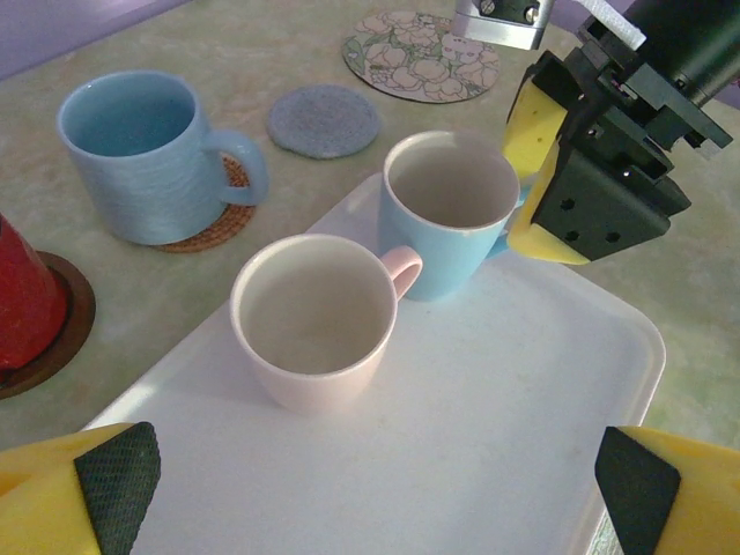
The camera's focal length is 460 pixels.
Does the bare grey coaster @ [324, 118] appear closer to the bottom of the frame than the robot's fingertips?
No.
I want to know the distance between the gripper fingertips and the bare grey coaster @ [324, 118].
Around 15.6 inches.
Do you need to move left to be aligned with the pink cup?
Yes.
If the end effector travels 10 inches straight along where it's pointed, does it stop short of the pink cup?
No.
